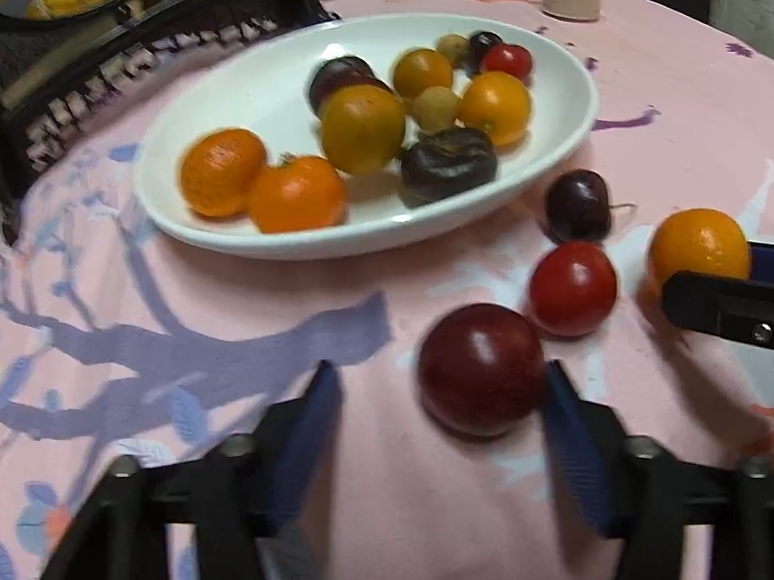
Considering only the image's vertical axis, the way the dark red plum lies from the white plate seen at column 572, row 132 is down.
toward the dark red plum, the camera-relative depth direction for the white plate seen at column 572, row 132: closer
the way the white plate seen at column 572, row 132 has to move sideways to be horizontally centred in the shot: left.
